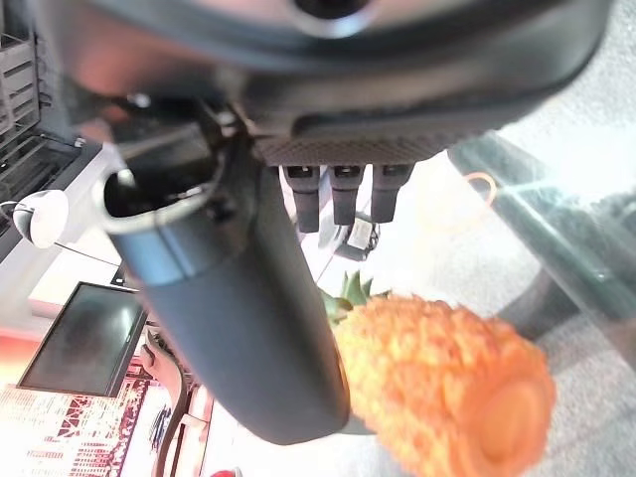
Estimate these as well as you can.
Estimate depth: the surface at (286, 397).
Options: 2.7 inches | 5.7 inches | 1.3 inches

2.7 inches

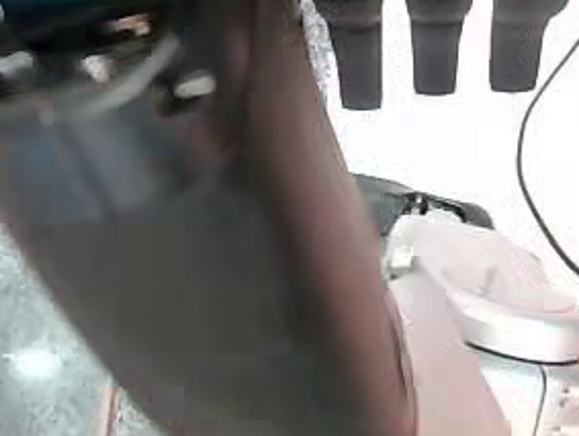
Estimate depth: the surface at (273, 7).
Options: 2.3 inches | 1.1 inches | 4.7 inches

2.3 inches

